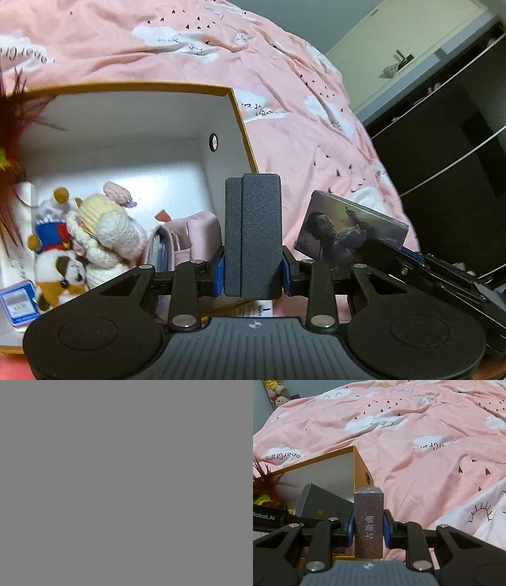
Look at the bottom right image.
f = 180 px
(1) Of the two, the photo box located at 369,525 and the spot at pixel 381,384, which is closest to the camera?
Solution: The photo box located at 369,525
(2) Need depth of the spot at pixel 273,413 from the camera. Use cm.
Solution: 106.1 centimetres
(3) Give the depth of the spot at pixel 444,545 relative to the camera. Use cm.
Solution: 7.7 centimetres
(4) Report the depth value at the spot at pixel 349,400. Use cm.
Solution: 83.7 centimetres
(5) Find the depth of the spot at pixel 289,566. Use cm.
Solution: 5.4 centimetres
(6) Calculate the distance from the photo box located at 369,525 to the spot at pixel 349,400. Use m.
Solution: 0.856 metres
